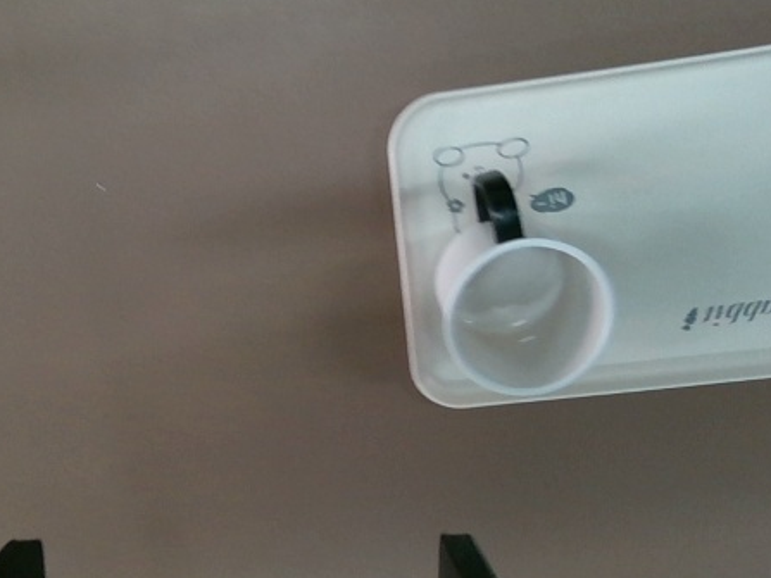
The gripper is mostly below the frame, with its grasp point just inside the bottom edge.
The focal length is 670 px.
> Move the end effector until it points at the cup near (x=526, y=301) — how far in each direction, sideways and vertical? [centimetres] Digits only. Use signs: + is right and up.
(17.4, 3.5)
> Estimate how far from the lens the cup near (x=526, y=301) is. [centimetres] Digits only.
46.0
> how much further forward from the fingertips to the tray near (x=687, y=169)
[centimetres] Digits only.
27.1
> From the jaws, how far left or right is the tray near (x=687, y=169)? [centimetres] Digits only. Positive means right.
26.4
